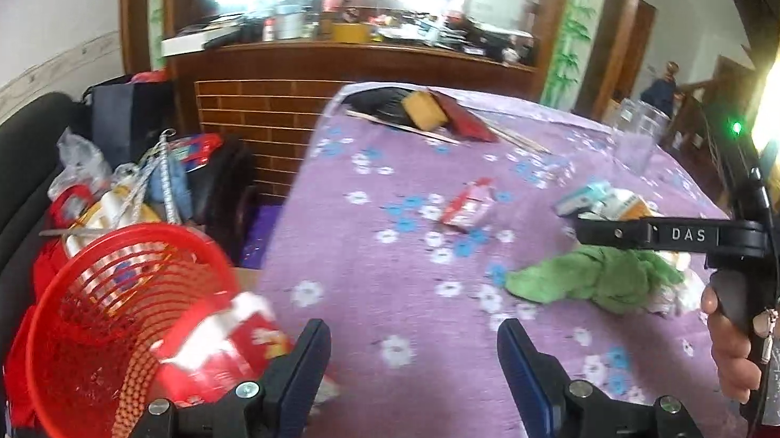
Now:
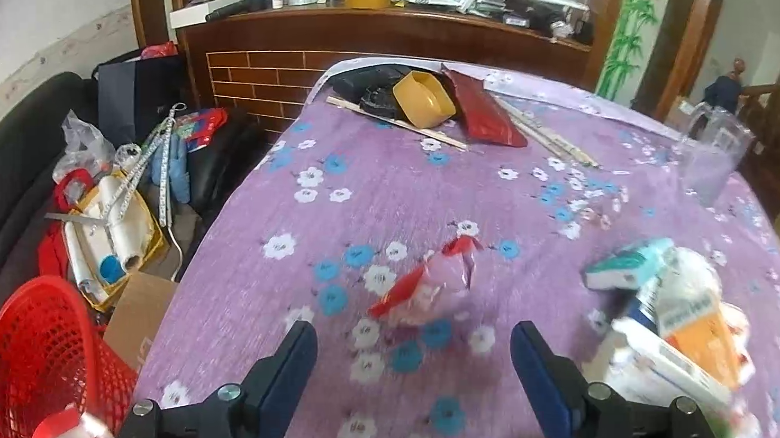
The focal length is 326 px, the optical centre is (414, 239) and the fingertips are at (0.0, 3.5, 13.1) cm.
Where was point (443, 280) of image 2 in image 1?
[479, 198]
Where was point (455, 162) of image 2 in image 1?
[454, 151]
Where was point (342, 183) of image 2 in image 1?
[383, 164]
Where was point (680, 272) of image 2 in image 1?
[618, 201]
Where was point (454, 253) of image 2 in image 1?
[481, 185]
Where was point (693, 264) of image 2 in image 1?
[626, 196]
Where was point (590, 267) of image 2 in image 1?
[557, 203]
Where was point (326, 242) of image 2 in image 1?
[388, 196]
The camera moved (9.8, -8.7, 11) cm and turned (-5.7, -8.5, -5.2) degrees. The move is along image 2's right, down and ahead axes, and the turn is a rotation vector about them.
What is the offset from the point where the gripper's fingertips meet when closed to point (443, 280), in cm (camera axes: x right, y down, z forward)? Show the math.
Same point in image 1: (479, 198)
Lens distortion: small
With the camera's turn undone = (479, 198) rotated by (5.7, 8.5, 5.2) degrees = (538, 171)
Disparity in y = 171 - 280 = -109 px
Pixels from centre = 171 - 239 = -68 px
Depth = (focal length * move down - pixels from centre * move ahead) / disparity = (326 * (-8.7) - (-68) * 11) / (-109) = (-2836.2 - (-748)) / (-109) = -2088.2 / (-109) = 19.2 cm
Right of the camera = (x - centre x) * depth / focal length = (443 - 414) * 19.2 / 326 = 1.7 cm
Down from the camera = (y - centre y) * depth / focal length = (280 - 239) * 19.2 / 326 = 2.4 cm
From the fingertips = (right, down, depth) - fingertips = (1.7, 2.4, 19.2) - (0.0, 3.5, 13.1) = (1.7, -1.1, 6.1) cm
Would closing now pinch that exact spot? no
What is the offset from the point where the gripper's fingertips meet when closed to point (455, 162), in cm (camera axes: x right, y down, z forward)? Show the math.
Same point in image 1: (454, 151)
Lens distortion: small
With the camera's turn undone = (454, 151) rotated by (5.7, 8.5, 5.2) degrees = (517, 118)
Disparity in x = 517 - 455 = 62 px
Pixels from centre = 517 - 414 = 103 px
Depth = (focal length * move right - pixels from centre * move ahead) / disparity = (326 * 9.8 - 103 * 11) / 62 = (3194.8 - 1133) / 62 = 2061.8 / 62 = 33.3 cm
Right of the camera ≈ 4.3 cm
Down from the camera ≈ -8.1 cm
From the fingertips = (right, down, depth) - fingertips = (4.3, -8.1, 33.3) - (0.0, 3.5, 13.1) = (4.3, -11.6, 20.2) cm
Would closing now pinch that exact spot? no
